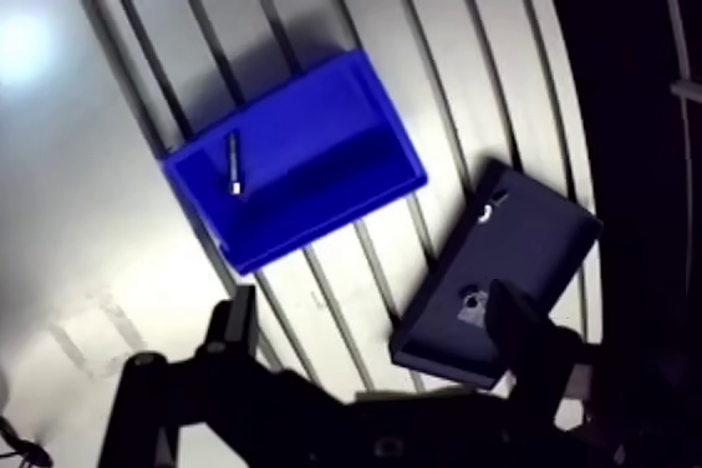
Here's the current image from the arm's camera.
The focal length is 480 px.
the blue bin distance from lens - 38.3 centimetres
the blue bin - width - 10.4 centimetres
